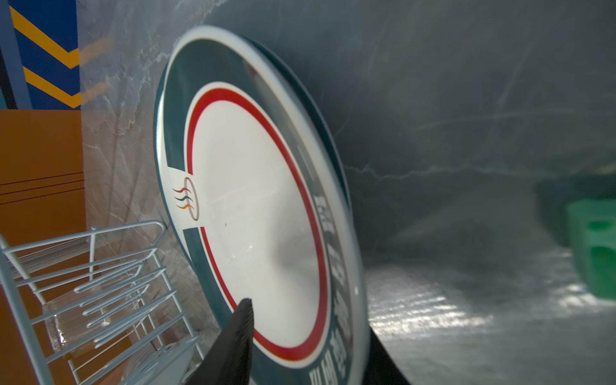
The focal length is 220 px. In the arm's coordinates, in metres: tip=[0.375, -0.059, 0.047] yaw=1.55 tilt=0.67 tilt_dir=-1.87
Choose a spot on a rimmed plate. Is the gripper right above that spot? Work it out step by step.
Rimmed plate: at (255, 198)
Spot straight below the gripper: (316, 288)
Gap right in the picture ~ -0.044 m
Gap up in the picture ~ 0.034 m
Picture right, in the arm's axes = (cos(yaw), sin(yaw)) = (cos(1.55), sin(1.55)) = (0.021, 1.000)
Picture up, in the arm's axes = (-sin(yaw), cos(yaw)) = (-1.000, 0.021)
Move = gap right * picture right + gap up * picture up = -0.044 * (0.021, 1.000) + 0.034 * (-1.000, 0.021) = (-0.035, -0.043) m
Target = tip + move = (0.375, -0.059) + (-0.035, -0.043) = (0.340, -0.102) m
Length of the move = sqrt((-0.035)**2 + (-0.043)**2) = 0.055 m
Lined up (within 0.02 m)? 0.055 >= 0.02, so no
